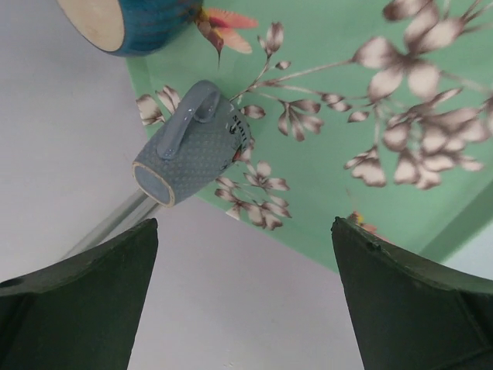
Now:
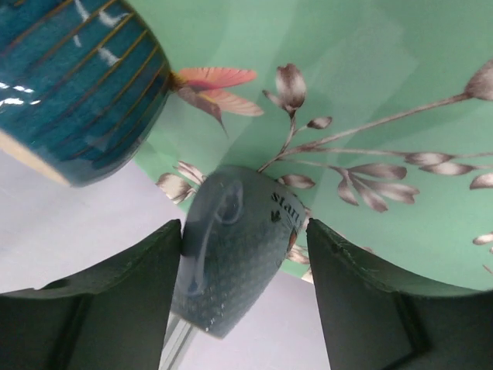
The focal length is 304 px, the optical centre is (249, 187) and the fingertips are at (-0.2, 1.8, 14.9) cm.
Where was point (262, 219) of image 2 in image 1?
[223, 128]
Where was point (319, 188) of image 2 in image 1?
[267, 119]
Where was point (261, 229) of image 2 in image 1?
[221, 133]
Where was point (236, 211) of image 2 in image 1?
[209, 114]
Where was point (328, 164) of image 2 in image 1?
[278, 97]
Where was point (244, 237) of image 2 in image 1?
[209, 134]
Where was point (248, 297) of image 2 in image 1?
[201, 176]
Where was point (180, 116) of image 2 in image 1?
[187, 45]
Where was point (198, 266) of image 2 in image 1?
[175, 138]
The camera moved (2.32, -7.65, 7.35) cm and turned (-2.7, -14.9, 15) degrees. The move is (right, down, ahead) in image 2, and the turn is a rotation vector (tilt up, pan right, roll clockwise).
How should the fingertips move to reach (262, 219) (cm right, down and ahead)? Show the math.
Same point in image 1: (223, 128)
Lens distortion: small
With the camera's turn undone = (223, 128) rotated by (2.7, 14.9, -15) degrees = (285, 111)
Shift in y = 111 - 219 = -108 px
Pixels from centre = 111 - 187 = -76 px
Depth = (focal length * move down - pixels from centre * move ahead) / shift = (304 * (-7.65) - (-76) * 7.35) / (-108) = (-2325.6 - (-558.6)) / (-108) = -1767 / (-108) = 16.4 cm
Right of the camera = (x - centre x) * depth / focal length = (262 - 249) * 16.4 / 304 = 0.7 cm
Down from the camera = (y - centre y) * depth / focal length = (219 - 187) * 16.4 / 304 = 1.7 cm
Offset = (right, down, depth) - fingertips = (0.7, 1.7, 16.4) - (-0.2, 1.8, 14.9) = (0.9, -0.1, 1.5) cm
Between the fingers? maybe
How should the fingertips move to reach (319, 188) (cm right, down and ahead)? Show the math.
Same point in image 1: (267, 119)
Lens distortion: small
With the camera's turn undone = (267, 119) rotated by (2.7, 14.9, -15) degrees = (328, 87)
Shift in y = 87 - 188 = -101 px
Pixels from centre = 87 - 187 = -100 px
Depth = (focal length * move down - pixels from centre * move ahead) / shift = (304 * (-7.65) - (-100) * 7.35) / (-101) = (-2325.6 - (-735)) / (-101) = -1590.6 / (-101) = 15.7 cm
Right of the camera = (x - centre x) * depth / focal length = (319 - 249) * 15.7 / 304 = 3.6 cm
Down from the camera = (y - centre y) * depth / focal length = (188 - 187) * 15.7 / 304 = 0.1 cm
Offset = (right, down, depth) - fingertips = (3.6, 0.1, 15.7) - (-0.2, 1.8, 14.9) = (3.8, -1.7, 0.8) cm
Between the fingers? no
